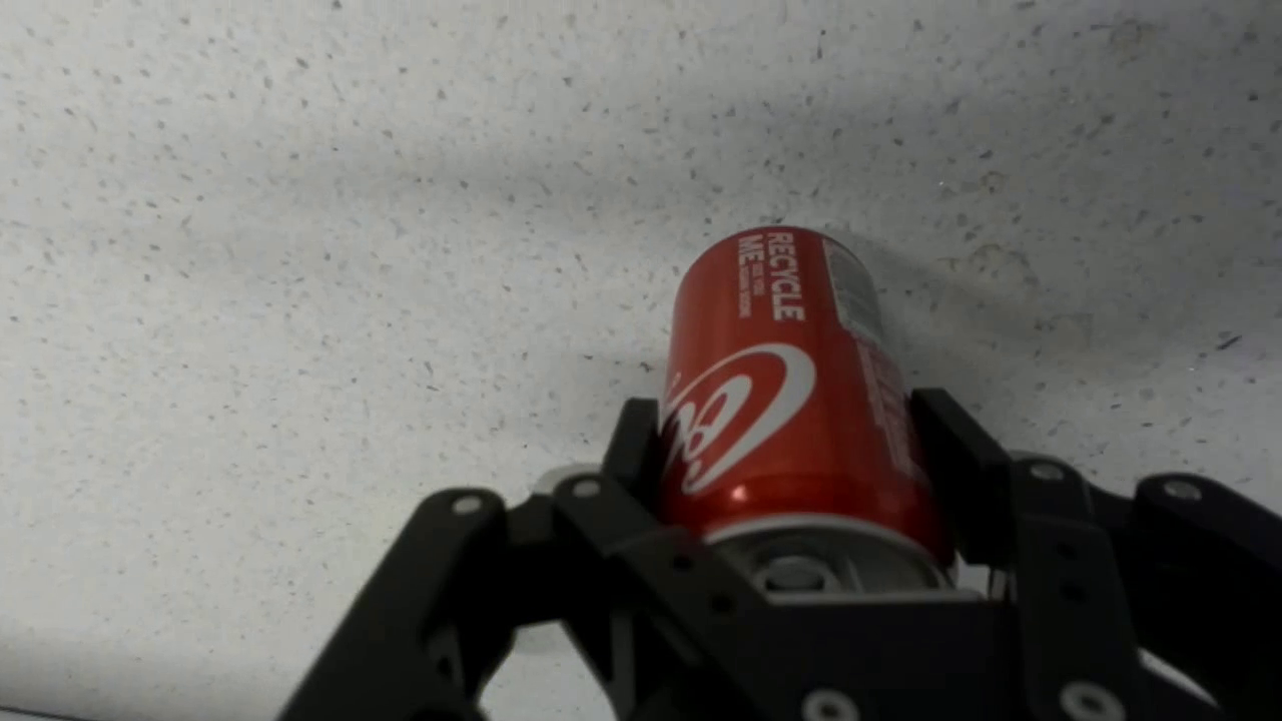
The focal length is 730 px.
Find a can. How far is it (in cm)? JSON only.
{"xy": [794, 484], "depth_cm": 12.4}
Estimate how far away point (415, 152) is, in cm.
21.1
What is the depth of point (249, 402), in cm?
27.1
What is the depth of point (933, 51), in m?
0.180
